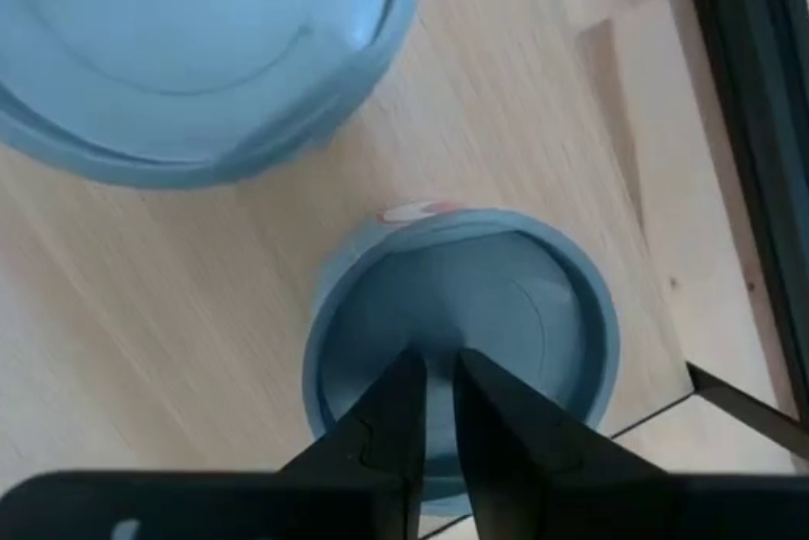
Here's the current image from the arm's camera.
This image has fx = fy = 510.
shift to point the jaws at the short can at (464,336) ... right: 0.5 cm, up: 0.6 cm
